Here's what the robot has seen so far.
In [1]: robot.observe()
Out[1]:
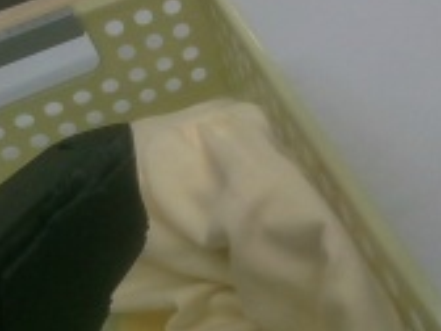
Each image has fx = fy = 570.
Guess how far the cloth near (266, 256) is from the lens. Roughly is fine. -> ~18 cm
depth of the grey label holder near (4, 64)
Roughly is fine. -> ~29 cm
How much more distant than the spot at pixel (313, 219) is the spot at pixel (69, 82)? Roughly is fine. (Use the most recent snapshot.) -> ~13 cm
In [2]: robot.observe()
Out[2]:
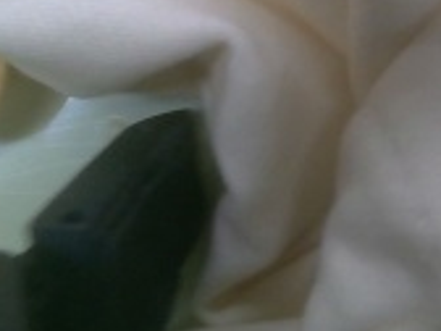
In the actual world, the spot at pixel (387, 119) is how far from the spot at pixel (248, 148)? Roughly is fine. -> ~2 cm
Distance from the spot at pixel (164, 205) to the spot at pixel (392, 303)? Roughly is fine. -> ~4 cm
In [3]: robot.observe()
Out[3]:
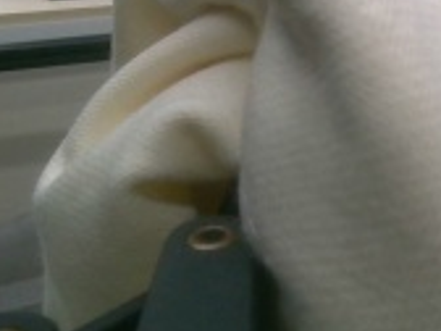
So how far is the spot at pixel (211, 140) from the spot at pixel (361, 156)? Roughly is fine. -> ~3 cm
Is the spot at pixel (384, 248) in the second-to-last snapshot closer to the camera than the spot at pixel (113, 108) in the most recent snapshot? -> yep
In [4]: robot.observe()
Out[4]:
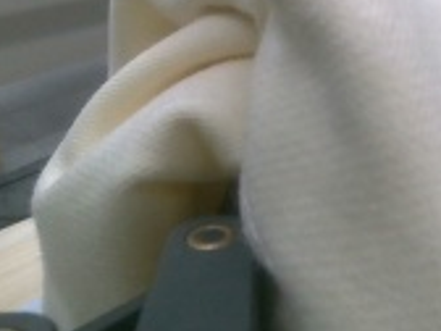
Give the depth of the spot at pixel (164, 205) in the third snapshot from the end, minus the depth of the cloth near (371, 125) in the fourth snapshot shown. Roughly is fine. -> 3 cm
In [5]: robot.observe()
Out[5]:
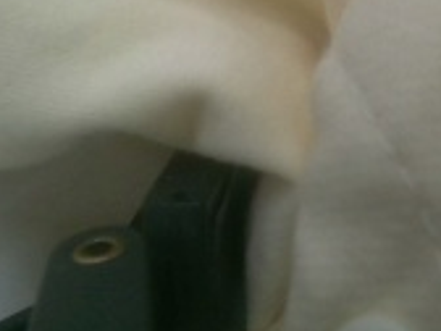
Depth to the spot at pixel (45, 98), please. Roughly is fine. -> ~7 cm
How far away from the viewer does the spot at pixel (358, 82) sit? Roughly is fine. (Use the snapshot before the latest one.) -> ~6 cm
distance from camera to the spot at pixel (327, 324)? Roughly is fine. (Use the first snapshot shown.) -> ~17 cm
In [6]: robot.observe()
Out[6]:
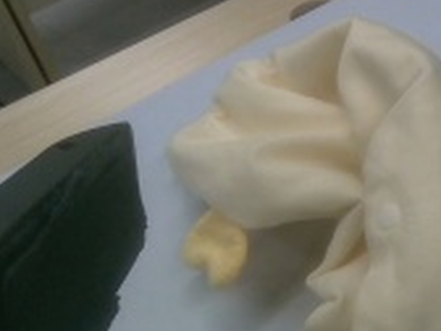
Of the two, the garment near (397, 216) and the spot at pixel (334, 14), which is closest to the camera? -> the garment near (397, 216)
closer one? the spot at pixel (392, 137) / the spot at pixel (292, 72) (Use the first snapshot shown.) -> the spot at pixel (392, 137)
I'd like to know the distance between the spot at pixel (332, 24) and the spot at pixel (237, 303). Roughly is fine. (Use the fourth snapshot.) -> ~3 cm
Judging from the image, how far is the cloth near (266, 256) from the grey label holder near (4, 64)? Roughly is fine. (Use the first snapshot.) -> ~18 cm
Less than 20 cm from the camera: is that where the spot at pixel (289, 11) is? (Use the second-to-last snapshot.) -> yep
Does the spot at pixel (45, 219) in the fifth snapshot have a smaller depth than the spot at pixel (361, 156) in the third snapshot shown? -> nope
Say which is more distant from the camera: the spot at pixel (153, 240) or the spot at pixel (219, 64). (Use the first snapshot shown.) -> the spot at pixel (219, 64)
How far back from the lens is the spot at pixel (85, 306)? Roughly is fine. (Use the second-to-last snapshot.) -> ~7 cm
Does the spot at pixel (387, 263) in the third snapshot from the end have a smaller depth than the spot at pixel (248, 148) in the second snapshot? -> yep
